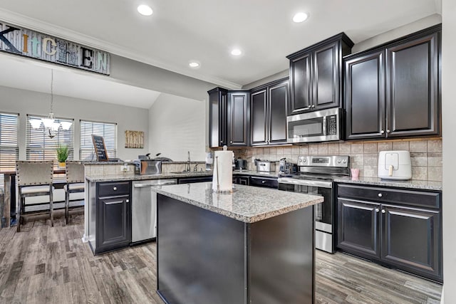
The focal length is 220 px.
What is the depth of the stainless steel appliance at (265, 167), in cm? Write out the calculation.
Edges: (256, 165), (275, 166)
Real size ≈ 35.7 cm
Size in pixels = √((275 - 256)² + (166 - 165)²) = 19 px
Depth = focal length · real size / size in pixels = 220 · 35.7 / 19 = 413.4 cm
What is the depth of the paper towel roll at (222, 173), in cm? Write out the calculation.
Edges: (223, 150), (223, 192)
Real size ≈ 31.6 cm
Size in pixels = 192 - 150 = 42 px
Depth = focal length · real size / size in pixels = 220 · 31.6 / 42 = 165.5 cm
